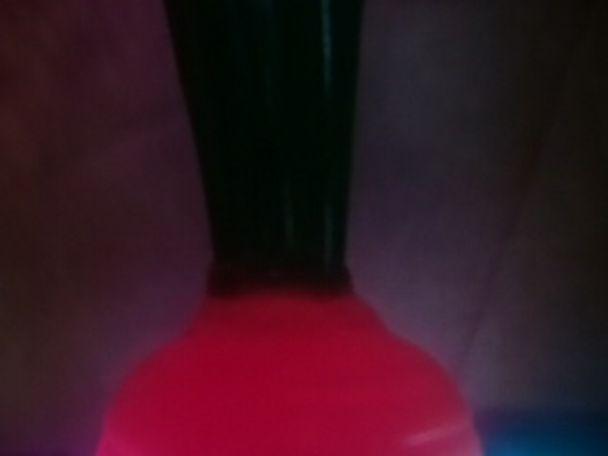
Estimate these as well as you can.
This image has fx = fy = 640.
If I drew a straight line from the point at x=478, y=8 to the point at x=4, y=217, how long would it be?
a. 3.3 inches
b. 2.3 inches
a
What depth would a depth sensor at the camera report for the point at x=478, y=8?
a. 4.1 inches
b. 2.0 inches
a
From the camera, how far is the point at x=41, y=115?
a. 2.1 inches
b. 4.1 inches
b
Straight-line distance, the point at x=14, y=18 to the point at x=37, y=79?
0.4 inches
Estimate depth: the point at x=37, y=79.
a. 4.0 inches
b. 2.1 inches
a
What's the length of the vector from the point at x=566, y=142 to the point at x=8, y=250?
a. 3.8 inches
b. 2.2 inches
a
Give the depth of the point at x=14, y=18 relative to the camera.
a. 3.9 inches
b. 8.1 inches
a
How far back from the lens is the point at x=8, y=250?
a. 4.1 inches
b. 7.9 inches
a
